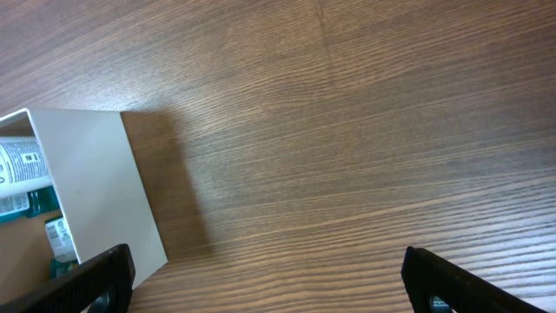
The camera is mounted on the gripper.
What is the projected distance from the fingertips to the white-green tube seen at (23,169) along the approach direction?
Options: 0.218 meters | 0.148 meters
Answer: 0.148 meters
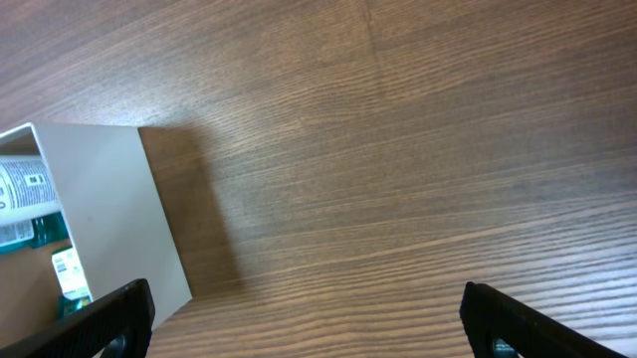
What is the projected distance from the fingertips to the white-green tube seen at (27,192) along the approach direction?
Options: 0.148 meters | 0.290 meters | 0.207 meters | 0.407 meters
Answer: 0.148 meters
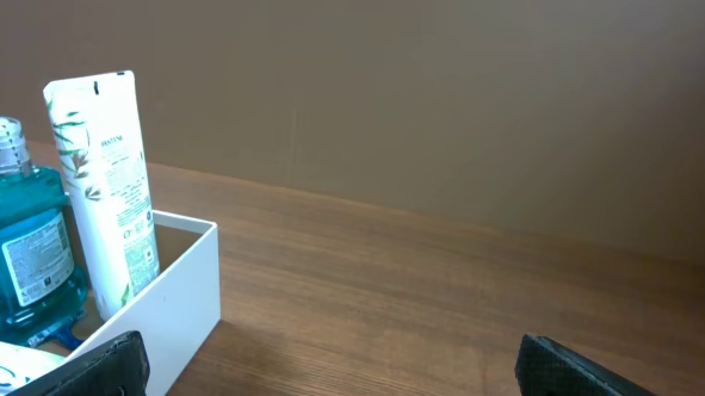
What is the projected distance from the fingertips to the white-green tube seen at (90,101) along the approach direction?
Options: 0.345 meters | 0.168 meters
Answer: 0.168 meters
